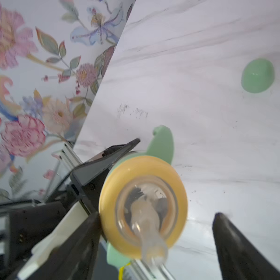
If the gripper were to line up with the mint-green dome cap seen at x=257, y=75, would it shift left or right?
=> right
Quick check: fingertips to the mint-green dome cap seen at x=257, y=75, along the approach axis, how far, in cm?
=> 25.1
